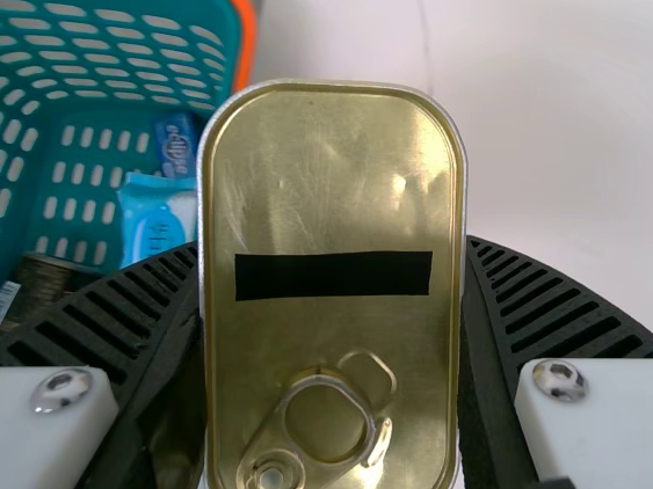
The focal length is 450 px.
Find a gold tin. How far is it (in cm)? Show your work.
Pixel: (333, 362)
Endpoints: (202, 286), (462, 286)
Apparent size = 462 − 202 = 260 px
Actual size ≈ 5.6 cm
Depth = focal length × actual size ÷ apparent size = 450 × 5.6 ÷ 260 = 9.7 cm
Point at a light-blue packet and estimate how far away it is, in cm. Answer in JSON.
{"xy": [158, 205], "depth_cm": 37.7}
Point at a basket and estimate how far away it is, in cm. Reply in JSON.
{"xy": [120, 37], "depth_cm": 34.1}
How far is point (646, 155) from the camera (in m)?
0.334
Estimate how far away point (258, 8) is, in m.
0.337
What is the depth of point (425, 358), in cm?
10.1
